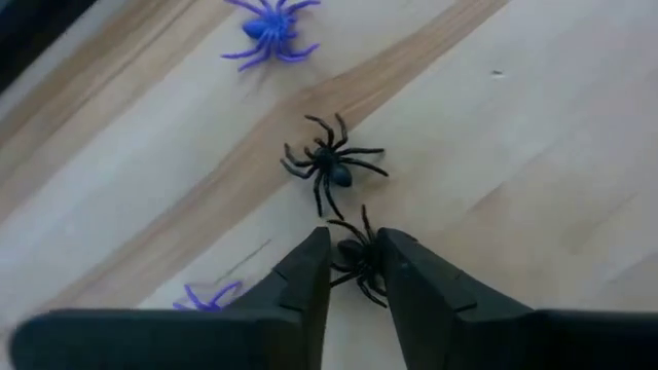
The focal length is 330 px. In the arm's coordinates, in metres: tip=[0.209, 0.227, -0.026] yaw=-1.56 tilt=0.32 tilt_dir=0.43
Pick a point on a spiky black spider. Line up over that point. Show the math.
Spiky black spider: at (360, 260)
Spot straight below the gripper: (361, 246)
Offset right in the picture ~ 0.000 m
Offset up in the picture ~ 0.000 m
Picture right, in the arm's axes = (cos(yaw), sin(yaw)) = (cos(-1.56), sin(-1.56)) = (0.011, -1.000)
Picture up, in the arm's axes = (-sin(yaw), cos(yaw)) = (1.000, 0.011)
Move = offset right * picture right + offset up * picture up = 0.000 * (0.011, -1.000) + 0.000 * (1.000, 0.011) = (0.000, 0.000) m
Target = tip + move = (0.209, 0.227) + (0.000, 0.000) = (0.209, 0.227) m
Distance to move = sqrt(0.000**2 + 0.000**2) = 0.000 m
Lined up already (within 0.02 m)? 0.000 < 0.02, so yes
